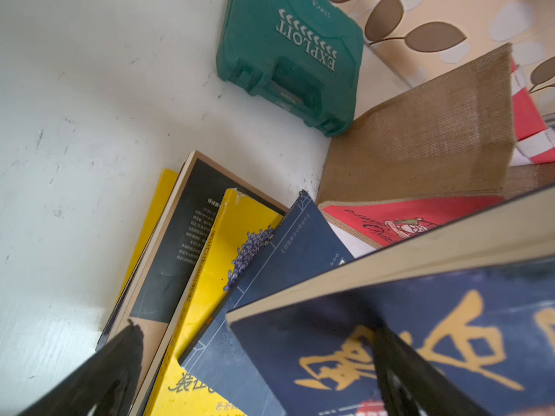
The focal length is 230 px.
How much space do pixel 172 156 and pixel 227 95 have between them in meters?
0.124

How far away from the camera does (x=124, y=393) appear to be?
0.257ft

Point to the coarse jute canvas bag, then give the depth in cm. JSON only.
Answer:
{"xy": [429, 125], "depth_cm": 34.4}

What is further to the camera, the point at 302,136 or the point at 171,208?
the point at 302,136

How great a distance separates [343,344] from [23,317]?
0.302 metres

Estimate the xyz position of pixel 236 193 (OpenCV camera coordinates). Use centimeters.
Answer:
(-3.8, -1.3, 20.9)

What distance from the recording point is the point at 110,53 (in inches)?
10.18

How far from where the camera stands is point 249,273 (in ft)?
0.704

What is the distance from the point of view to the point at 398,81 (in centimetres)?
60.0

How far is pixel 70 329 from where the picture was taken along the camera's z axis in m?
0.228

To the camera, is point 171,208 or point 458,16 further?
point 458,16

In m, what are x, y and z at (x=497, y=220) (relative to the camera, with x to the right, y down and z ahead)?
(0.062, 0.003, 0.071)

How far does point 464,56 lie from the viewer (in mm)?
556

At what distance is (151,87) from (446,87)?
385 millimetres

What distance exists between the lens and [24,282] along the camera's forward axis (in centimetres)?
20.9

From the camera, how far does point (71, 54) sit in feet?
0.781

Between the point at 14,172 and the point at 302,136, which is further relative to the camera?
the point at 302,136

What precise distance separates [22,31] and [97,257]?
0.761 feet
